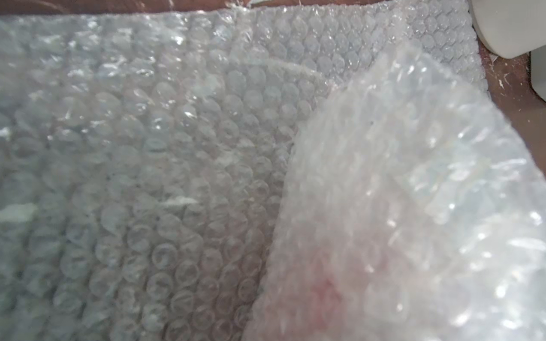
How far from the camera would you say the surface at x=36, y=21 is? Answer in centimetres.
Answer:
11.4 cm
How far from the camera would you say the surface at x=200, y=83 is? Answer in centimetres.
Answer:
13.4 cm
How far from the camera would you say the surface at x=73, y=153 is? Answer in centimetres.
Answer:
11.3 cm
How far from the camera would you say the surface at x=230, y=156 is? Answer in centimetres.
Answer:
13.4 cm
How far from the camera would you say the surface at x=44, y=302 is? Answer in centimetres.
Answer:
10.3 cm
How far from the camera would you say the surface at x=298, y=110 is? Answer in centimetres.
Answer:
15.1 cm
